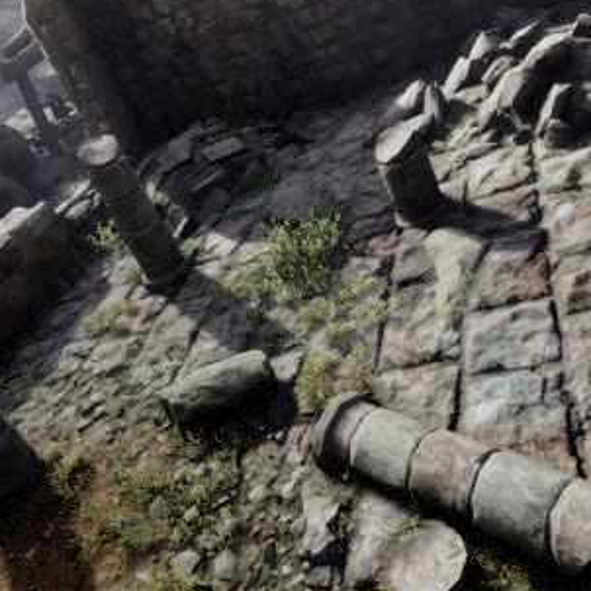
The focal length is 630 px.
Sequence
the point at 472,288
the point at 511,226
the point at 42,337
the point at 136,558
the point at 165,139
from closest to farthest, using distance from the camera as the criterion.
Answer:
1. the point at 136,558
2. the point at 472,288
3. the point at 511,226
4. the point at 42,337
5. the point at 165,139

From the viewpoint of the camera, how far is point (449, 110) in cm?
905

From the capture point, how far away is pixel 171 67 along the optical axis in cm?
1252

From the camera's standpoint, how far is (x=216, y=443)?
6.21 meters

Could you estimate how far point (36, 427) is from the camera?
24.7ft

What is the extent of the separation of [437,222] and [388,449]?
344cm

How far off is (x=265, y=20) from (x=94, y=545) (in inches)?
375

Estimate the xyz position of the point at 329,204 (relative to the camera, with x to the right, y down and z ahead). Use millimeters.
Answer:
(488, -1357, 8931)

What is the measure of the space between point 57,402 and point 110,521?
2415 mm

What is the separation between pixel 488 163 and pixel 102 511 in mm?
5953

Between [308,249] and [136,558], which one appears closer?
[136,558]

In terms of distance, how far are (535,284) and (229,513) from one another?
135 inches

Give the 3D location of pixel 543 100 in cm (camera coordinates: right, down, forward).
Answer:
(319, -254, 788)

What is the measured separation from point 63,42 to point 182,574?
1006 centimetres

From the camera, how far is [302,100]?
1250 centimetres

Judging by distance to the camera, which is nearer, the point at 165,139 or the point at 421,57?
the point at 421,57

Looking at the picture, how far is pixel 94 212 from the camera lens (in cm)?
1155

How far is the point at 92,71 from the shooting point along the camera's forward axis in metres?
11.9

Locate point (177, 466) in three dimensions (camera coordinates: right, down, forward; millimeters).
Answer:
(-1124, 1559, 6173)

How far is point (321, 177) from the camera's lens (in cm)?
985

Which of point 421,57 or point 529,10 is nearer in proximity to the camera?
point 529,10

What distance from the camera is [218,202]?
10335 millimetres

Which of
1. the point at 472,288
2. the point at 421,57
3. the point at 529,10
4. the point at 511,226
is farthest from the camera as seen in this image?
the point at 421,57
